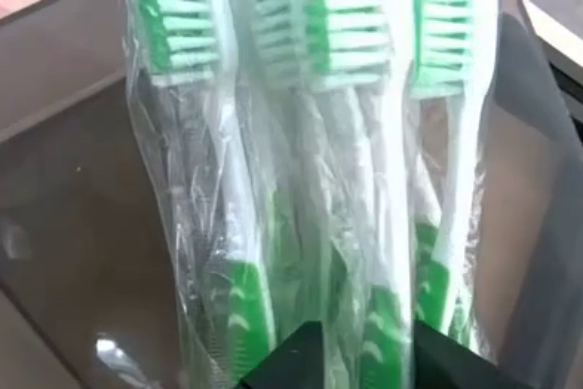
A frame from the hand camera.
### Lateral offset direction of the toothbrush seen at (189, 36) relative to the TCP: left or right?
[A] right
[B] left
B

